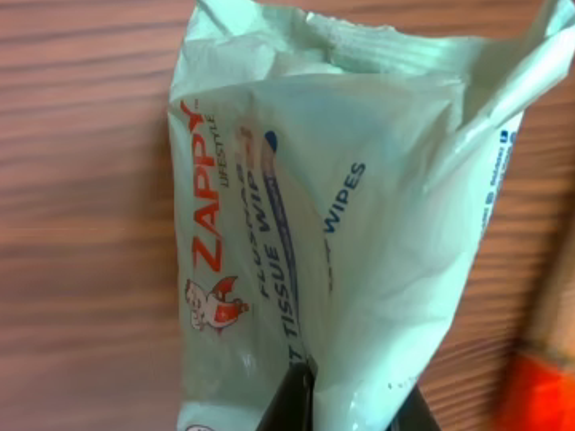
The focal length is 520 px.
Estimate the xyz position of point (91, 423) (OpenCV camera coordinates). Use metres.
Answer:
(-0.066, 0.071, 0.187)

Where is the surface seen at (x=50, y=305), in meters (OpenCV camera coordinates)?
(-0.078, 0.030, 0.182)

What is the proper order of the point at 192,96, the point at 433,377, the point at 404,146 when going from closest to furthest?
1. the point at 404,146
2. the point at 192,96
3. the point at 433,377

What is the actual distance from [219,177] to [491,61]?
0.060 m

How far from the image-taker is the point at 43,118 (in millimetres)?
179

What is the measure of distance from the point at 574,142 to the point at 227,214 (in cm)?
19.2

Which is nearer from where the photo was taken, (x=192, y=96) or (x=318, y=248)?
(x=318, y=248)

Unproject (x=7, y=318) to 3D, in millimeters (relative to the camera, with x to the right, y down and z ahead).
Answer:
(-90, 33, 179)

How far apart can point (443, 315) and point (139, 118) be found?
0.141 m

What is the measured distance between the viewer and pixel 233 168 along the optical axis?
0.107 m

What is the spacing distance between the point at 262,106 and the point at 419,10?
14.5cm

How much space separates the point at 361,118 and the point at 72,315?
14.2 cm

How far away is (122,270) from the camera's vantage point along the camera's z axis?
187 millimetres

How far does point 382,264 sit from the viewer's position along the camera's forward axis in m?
0.074

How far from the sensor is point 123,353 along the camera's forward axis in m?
0.188

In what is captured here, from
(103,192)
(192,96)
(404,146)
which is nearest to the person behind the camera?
(404,146)

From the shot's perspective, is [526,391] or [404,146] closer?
[404,146]

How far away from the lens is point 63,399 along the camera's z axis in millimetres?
184

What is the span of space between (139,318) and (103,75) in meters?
0.084

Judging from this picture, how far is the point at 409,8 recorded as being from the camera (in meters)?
0.208

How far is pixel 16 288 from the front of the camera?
7.07 inches

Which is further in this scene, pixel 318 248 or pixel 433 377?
pixel 433 377

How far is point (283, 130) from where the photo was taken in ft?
0.292
